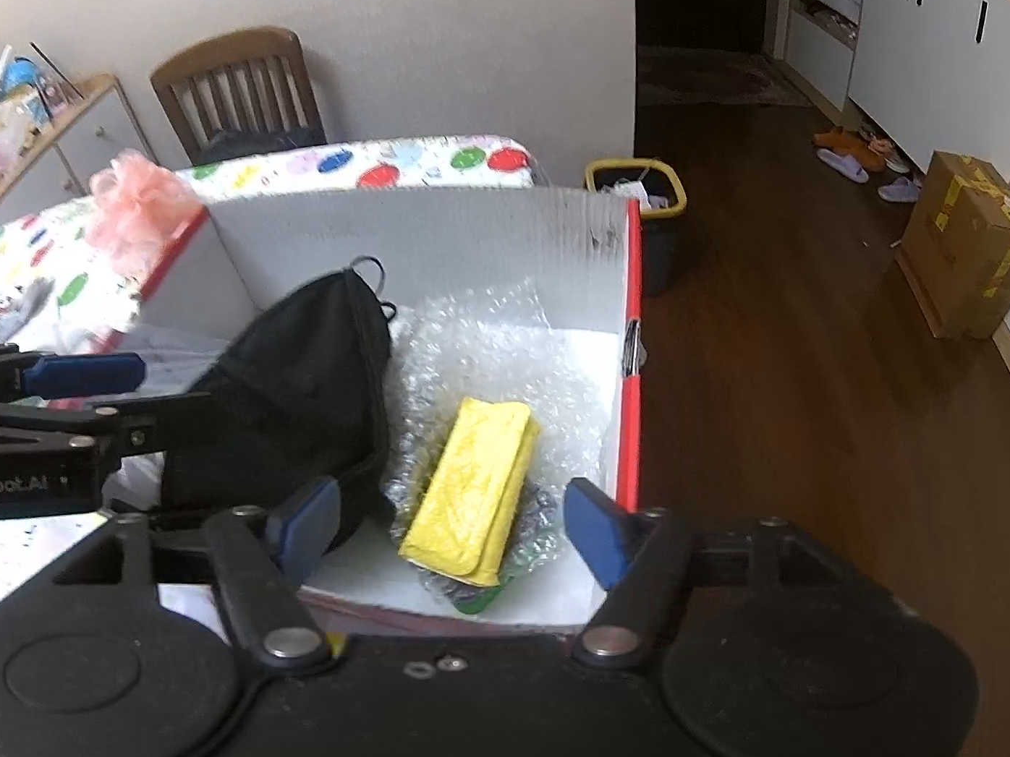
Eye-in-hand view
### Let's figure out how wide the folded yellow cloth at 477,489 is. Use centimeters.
4.1

